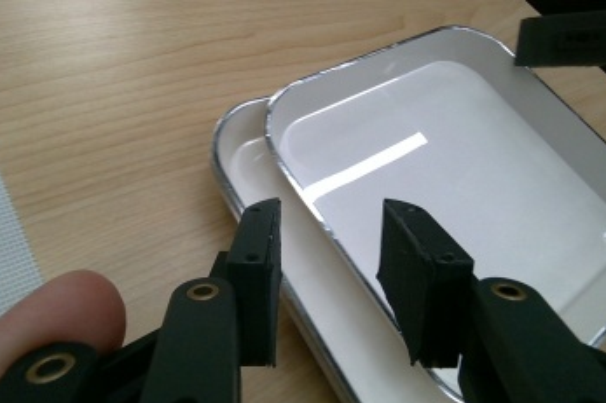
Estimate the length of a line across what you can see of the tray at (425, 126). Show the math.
True size ≈ 16.7 cm
Edges: (336, 68), (603, 336)
Apparent size = √((603 − 336)² + (336 − 68)²) = 378 px
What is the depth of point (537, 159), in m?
0.22
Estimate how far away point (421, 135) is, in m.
0.21
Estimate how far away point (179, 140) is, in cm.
17.0
